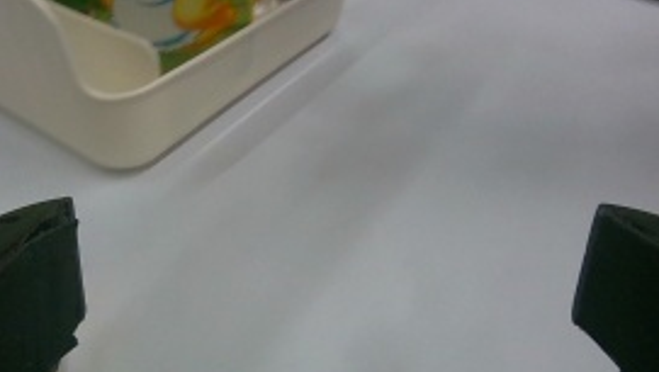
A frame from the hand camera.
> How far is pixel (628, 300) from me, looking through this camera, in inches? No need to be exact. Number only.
3
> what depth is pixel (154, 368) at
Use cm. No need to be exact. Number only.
18
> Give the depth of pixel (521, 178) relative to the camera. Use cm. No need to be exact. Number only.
29
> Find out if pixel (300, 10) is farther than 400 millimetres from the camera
nope
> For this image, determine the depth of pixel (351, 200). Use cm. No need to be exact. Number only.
26
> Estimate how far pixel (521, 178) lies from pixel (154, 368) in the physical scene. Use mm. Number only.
208
